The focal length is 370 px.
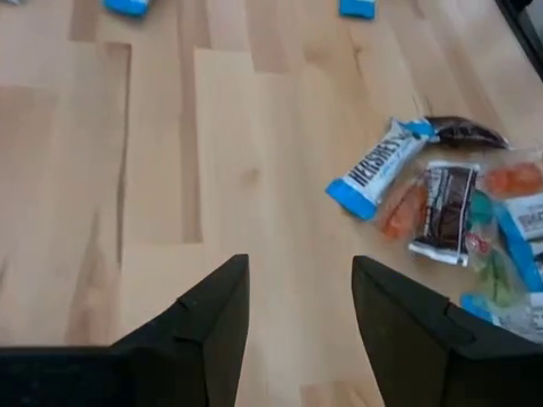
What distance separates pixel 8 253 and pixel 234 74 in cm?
18.2

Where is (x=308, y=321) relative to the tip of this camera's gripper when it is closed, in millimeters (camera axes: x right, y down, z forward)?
(10, 44, 89)

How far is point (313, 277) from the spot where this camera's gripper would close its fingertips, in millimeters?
104

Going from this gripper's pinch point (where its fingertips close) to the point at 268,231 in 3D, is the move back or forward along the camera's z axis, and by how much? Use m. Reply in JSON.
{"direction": "forward", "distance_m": 0.108}

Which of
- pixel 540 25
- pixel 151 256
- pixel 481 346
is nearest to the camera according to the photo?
pixel 481 346

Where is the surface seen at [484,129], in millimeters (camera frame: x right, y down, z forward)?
(161, -56, 276)

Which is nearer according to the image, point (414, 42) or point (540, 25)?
point (414, 42)

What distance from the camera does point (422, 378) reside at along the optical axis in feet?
0.22

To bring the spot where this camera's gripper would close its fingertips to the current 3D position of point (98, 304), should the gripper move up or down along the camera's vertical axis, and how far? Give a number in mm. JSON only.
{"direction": "down", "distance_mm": 31}

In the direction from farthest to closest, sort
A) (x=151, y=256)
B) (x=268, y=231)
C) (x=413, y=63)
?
(x=413, y=63) → (x=268, y=231) → (x=151, y=256)

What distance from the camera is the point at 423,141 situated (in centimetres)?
25.5

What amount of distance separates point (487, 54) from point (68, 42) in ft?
1.17

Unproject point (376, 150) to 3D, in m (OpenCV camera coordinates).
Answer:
(0.070, -0.035, 0.248)

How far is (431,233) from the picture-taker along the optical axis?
0.21 meters

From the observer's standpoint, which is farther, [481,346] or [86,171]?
[86,171]

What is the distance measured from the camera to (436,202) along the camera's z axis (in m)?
0.22

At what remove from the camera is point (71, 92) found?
23.4 cm

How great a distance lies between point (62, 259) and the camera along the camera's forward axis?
0.615 feet

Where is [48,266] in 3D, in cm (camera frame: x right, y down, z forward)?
(-11.4, 3.2, 18.4)

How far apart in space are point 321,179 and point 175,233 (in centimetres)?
9.9

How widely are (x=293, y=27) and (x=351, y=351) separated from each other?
252 mm

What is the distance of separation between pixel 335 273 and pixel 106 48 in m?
0.22

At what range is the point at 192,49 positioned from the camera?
0.891ft

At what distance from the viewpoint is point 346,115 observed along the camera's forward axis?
0.27 m

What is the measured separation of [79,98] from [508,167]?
11.88 inches

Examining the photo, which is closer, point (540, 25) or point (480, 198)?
point (480, 198)

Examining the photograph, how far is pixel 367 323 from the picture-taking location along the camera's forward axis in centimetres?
9.3
